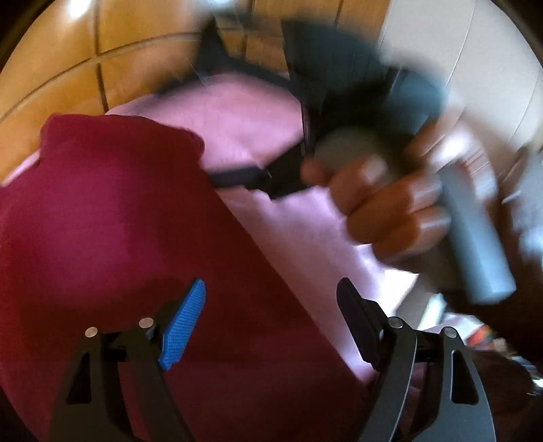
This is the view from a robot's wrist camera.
What's the distance to the spot at pixel [324, 288] from the camera position? Roughly is fine. Spell it out. Answer: one hundred fifty-seven millimetres
What's the distance to the spot at pixel [285, 257] from the camera position? Roughly is fine. Spell it out. Answer: one hundred sixty-seven millimetres
What's the distance to the spot at pixel [430, 185] from the camera position? Roughly is fine. Spell it out. Answer: sixty-five millimetres
What's the distance to the spot at pixel [209, 313] from the camera position? Roughly is fine. Spell it out. Answer: one hundred twenty-seven millimetres
What's the distance to the spot at pixel [207, 323] from the camera position? Roughly is fine. Spell it out. Answer: one hundred twenty-two millimetres
What's the distance to the spot at pixel [175, 315] from the camera position? Roughly is fine. Spell it out. Answer: seventy-six millimetres
camera to the spot at pixel [433, 233] distance pls
Roughly is fine. Spell it out. Answer: sixty-seven millimetres
